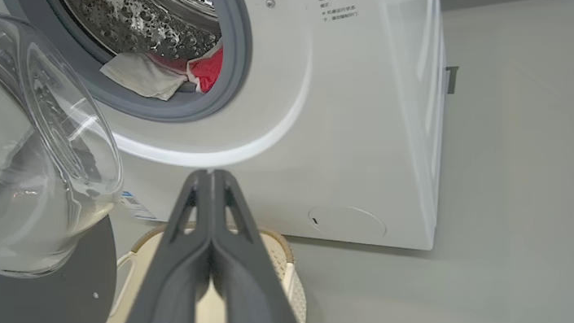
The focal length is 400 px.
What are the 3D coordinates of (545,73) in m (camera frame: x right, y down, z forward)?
(0.436, -0.151, 0.793)

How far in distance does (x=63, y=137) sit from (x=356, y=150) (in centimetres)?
29.9

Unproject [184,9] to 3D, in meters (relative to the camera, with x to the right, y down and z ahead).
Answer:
(-0.144, -0.216, 0.551)

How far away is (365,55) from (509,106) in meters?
0.498

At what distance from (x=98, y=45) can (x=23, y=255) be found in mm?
355

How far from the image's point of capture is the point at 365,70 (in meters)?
0.377

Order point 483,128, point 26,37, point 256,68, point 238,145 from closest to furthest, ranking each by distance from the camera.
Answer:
point 26,37
point 256,68
point 238,145
point 483,128

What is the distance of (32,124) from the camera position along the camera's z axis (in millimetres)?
286

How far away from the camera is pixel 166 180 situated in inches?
23.65

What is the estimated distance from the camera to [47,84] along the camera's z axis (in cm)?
32.1

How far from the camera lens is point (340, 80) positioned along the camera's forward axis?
391 mm

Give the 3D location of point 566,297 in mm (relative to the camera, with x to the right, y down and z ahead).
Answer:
(326, 162, 537)

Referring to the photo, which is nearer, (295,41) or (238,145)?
(295,41)

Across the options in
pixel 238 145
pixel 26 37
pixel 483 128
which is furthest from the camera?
pixel 483 128

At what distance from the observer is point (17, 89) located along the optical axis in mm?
286

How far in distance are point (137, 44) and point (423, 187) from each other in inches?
16.54

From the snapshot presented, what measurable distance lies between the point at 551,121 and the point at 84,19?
726 mm

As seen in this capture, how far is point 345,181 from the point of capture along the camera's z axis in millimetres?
501

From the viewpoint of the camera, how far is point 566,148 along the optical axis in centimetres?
67.8

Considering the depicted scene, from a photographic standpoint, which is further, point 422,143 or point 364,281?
point 364,281

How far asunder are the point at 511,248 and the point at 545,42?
451 millimetres

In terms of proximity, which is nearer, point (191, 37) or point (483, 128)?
point (191, 37)

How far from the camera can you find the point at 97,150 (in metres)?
0.338
